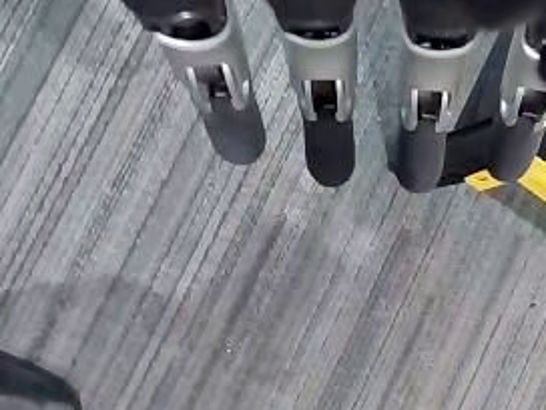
From the camera, how far is the spot at [127, 334]?
(1) 0.60m
(2) 0.31m
Answer:
1
I'd like the distance from the camera to the spot at [141, 258].
(1) 0.19m
(2) 0.34m
(3) 0.61m
Answer:
3
Not the pixel distance, the real one: how far is the spot at [141, 258] from the spot at [404, 326]?
(1) 0.28m
(2) 0.99m
(3) 0.15m
(4) 0.52m
Answer:
1
Is the spot at [231, 25] nearer the camera than the spot at [3, 344] is?
(1) No
(2) Yes
Answer:
2
